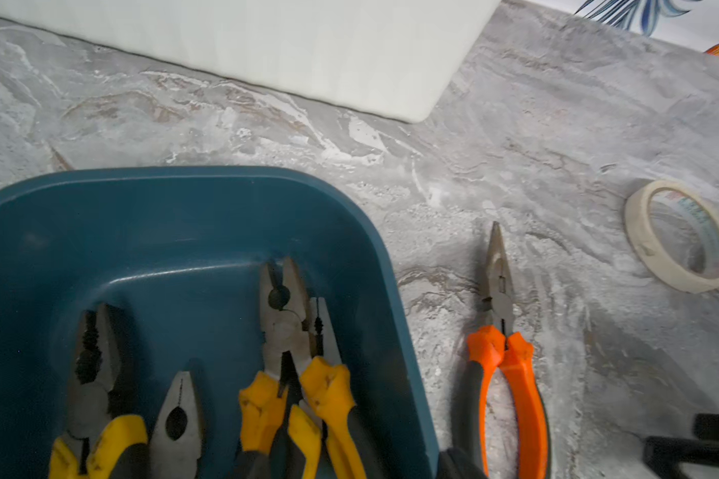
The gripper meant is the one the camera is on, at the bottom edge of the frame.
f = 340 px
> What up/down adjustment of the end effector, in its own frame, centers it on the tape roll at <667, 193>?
0.5 inches up
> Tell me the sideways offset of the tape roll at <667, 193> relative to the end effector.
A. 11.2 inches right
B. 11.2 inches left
A
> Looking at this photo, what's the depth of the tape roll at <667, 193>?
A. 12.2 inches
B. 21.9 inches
A
